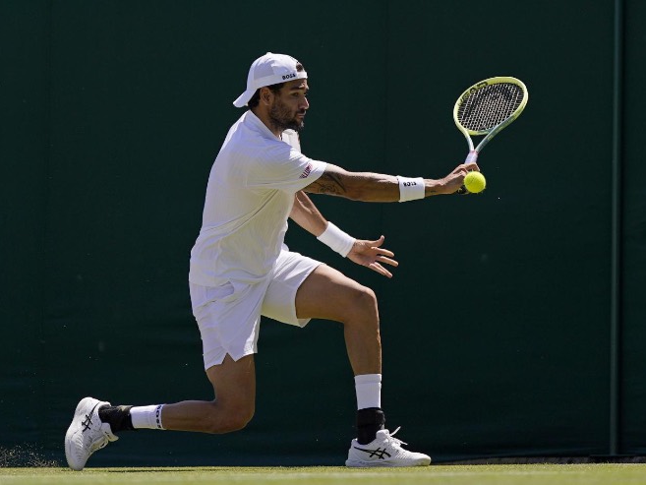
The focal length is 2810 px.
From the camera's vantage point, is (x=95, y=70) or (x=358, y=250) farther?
(x=95, y=70)

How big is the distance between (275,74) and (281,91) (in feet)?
0.28

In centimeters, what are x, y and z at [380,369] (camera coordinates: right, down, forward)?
(22, 48, 1071)

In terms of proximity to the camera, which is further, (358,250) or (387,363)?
(387,363)

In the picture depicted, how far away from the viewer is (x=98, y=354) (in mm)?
13925

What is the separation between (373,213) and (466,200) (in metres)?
0.46

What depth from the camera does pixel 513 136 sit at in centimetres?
1360

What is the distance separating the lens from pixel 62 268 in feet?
45.8

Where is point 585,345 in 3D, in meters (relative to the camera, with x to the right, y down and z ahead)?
(1.25, 0.49, 13.35)

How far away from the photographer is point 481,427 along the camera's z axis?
13.5 metres

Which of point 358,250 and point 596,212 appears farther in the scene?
point 596,212

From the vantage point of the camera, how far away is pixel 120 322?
13925 millimetres

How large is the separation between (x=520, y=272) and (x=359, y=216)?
0.85 meters

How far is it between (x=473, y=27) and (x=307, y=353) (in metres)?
1.79

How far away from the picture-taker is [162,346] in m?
13.9

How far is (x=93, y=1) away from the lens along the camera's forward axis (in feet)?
46.2

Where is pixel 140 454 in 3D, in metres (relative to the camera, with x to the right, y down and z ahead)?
(-0.90, 1.04, 13.88)

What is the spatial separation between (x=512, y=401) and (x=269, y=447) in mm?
1223

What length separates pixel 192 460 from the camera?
1375 cm

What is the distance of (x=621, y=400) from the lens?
13239 millimetres

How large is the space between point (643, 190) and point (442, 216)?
3.39ft
